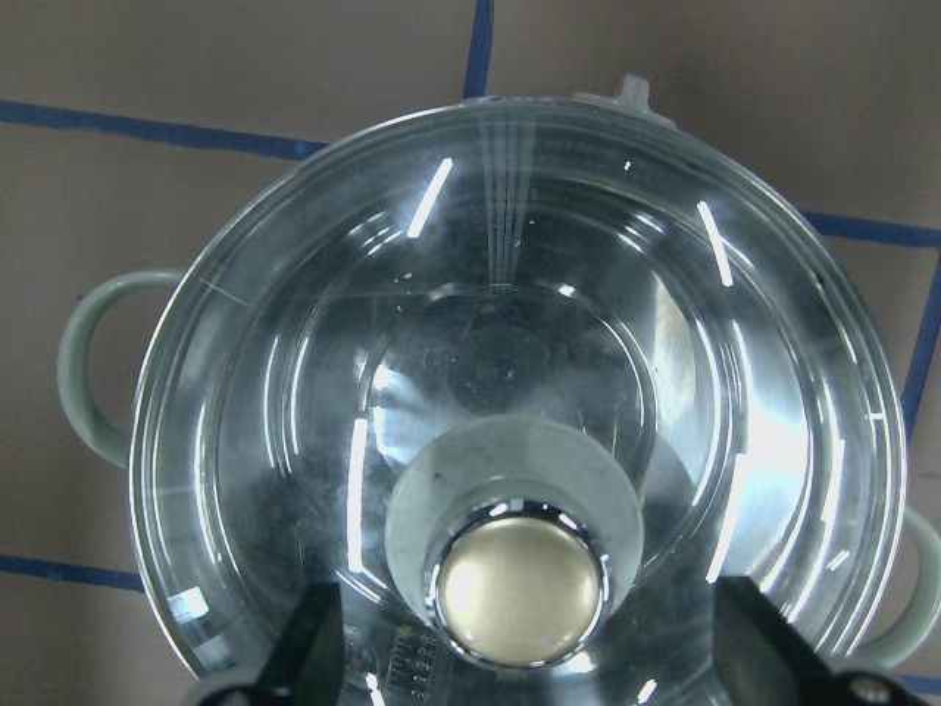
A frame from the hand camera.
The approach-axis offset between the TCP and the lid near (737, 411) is 0.066 m.
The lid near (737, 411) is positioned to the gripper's right.
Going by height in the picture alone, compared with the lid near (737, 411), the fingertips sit lower.
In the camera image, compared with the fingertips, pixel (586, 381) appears higher.
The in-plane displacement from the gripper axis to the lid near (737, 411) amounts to 0.073 m to the right and 0.033 m up.
